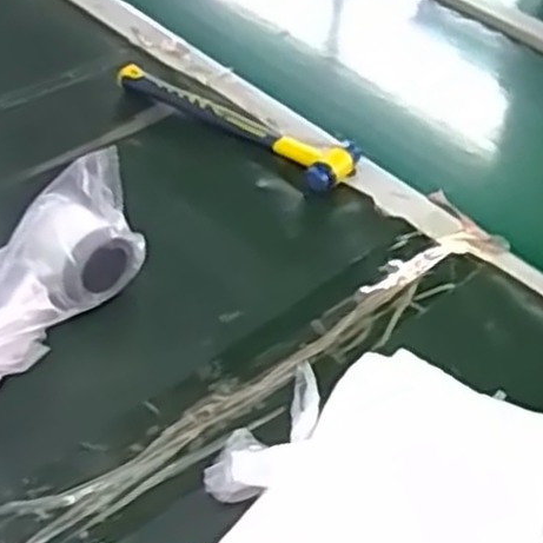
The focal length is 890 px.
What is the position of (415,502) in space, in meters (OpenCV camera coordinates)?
(0.080, 0.129, 0.490)

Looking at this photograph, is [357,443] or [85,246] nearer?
[357,443]

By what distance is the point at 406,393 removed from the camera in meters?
0.54

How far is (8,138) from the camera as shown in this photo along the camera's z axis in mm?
805

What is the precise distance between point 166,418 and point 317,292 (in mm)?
152

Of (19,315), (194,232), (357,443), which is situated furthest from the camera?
(194,232)

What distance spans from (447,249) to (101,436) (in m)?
0.30

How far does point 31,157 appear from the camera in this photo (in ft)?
2.60

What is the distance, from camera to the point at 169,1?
195.4cm

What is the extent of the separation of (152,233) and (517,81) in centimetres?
145.9

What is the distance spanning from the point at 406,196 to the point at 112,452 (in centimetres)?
33.1

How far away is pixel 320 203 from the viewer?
2.448 feet

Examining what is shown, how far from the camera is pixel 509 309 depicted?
630 millimetres

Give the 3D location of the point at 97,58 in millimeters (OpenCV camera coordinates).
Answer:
(-171, -210, 906)

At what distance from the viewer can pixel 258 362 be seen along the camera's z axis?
0.62 meters

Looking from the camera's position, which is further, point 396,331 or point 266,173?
point 266,173

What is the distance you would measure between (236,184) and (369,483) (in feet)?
1.11

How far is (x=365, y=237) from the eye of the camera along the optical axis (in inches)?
28.16

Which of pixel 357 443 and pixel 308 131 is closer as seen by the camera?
pixel 357 443

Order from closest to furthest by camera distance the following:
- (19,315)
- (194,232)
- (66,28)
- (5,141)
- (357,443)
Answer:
1. (357,443)
2. (19,315)
3. (194,232)
4. (5,141)
5. (66,28)

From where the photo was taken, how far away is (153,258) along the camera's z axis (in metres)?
0.69

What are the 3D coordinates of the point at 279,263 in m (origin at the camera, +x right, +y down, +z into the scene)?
(0.007, -0.006, 0.690)

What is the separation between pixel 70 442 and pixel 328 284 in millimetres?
218
